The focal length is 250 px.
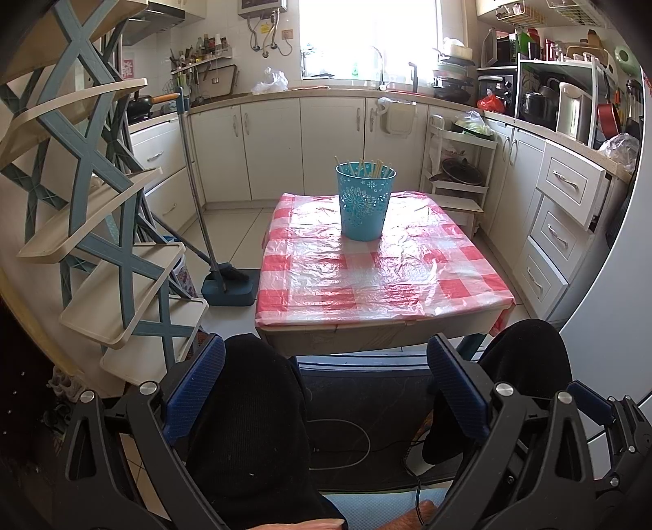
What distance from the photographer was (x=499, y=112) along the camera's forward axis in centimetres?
102.4

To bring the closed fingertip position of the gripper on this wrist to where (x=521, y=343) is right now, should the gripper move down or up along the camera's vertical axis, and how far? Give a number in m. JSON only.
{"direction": "down", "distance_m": 0.069}

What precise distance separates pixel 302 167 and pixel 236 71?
3.534ft

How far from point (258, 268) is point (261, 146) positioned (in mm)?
796

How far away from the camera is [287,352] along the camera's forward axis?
0.439 m

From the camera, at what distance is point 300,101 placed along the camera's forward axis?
122.2cm

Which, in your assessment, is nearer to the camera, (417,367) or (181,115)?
(181,115)

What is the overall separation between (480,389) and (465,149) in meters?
1.608

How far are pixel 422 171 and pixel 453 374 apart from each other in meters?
1.580

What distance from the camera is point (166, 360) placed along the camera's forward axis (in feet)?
1.247

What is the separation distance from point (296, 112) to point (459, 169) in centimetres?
100.3

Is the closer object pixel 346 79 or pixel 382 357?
pixel 382 357

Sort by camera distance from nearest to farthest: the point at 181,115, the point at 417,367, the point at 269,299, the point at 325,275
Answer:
the point at 269,299 < the point at 325,275 < the point at 181,115 < the point at 417,367

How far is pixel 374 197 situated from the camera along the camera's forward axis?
20.08 inches

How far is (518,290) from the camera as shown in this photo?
0.967 meters

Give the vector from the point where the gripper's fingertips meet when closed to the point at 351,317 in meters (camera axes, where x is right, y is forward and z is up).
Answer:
(0.043, 0.269, -0.050)

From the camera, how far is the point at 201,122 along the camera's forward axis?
50.86 inches

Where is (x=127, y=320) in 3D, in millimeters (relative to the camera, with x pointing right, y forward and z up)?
(-294, 283, -83)

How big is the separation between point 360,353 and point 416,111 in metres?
1.312

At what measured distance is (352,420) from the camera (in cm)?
62.9

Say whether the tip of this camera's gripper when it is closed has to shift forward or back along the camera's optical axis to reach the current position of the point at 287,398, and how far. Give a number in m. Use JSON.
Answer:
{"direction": "forward", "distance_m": 0.105}

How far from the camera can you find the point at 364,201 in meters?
0.516

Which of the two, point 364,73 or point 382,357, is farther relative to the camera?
point 364,73

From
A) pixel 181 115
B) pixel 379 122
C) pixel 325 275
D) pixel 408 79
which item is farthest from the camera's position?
pixel 408 79

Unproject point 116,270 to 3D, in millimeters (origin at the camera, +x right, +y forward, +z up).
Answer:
(-446, 402, -12)

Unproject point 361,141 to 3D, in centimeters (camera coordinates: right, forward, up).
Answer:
(22.0, 134.8, 72.9)

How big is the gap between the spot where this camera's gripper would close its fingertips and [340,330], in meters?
0.274
